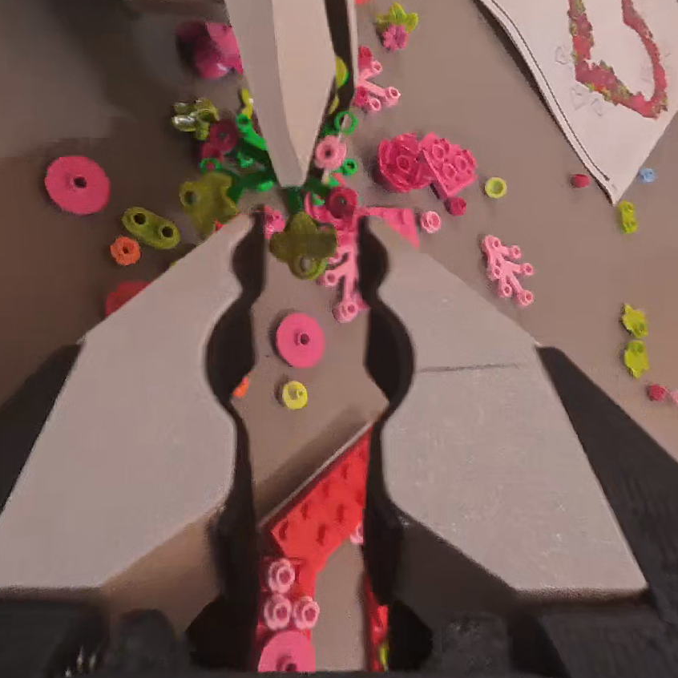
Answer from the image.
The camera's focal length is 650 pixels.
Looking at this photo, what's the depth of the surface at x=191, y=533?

Its depth is about 0.071 metres.

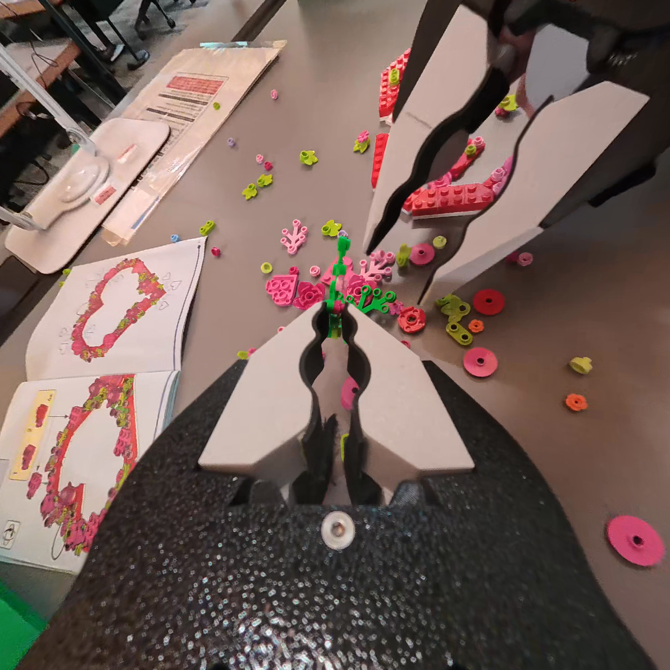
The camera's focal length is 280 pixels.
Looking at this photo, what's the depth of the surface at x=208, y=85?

Its depth is about 0.350 metres.

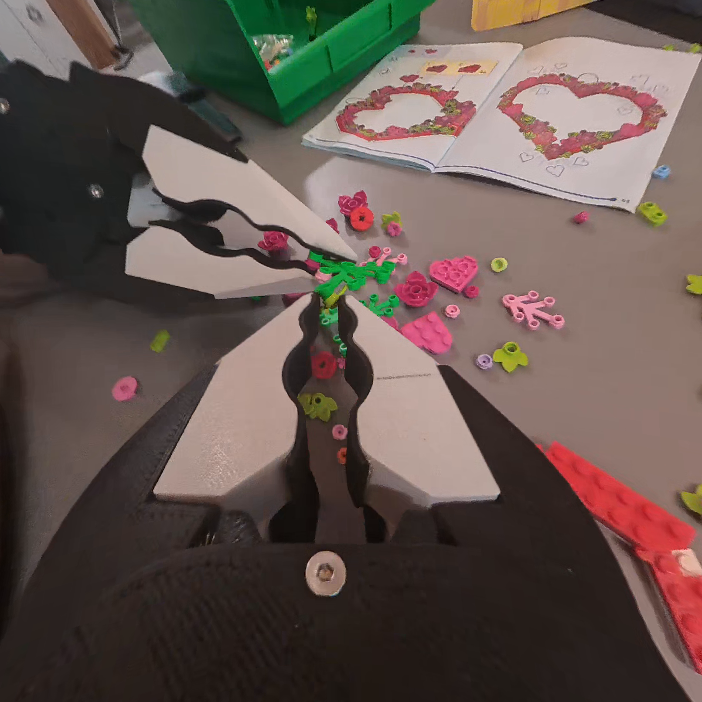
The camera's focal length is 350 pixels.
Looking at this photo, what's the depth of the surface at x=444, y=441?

Its depth is about 0.077 metres.

